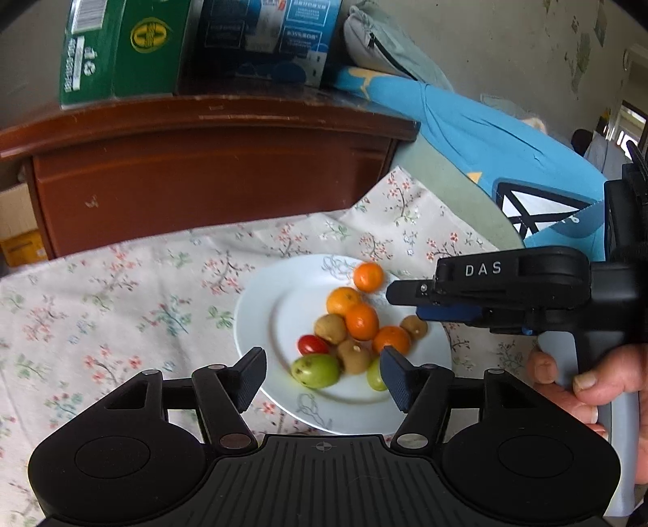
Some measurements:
To place the blue carton seen at 280,41 at the green carton seen at 152,48, the robot would have to move it horizontally to the left in the image.
The white plate seen at 280,306 lies, in relation to the green carton seen at 152,48, on the right side of it in the image.
the blue carton seen at 280,41 is the destination; in depth from the camera, the green carton seen at 152,48 goes farther
toward the orange seen at 361,319, the camera-relative depth direction for the blue carton seen at 280,41: closer
If the green carton seen at 152,48 were picked up and set down at the orange seen at 361,319, it would have traveled across the image to the right.
Vertical direction in the photo, the green carton seen at 152,48 to the white plate seen at 280,306: down.
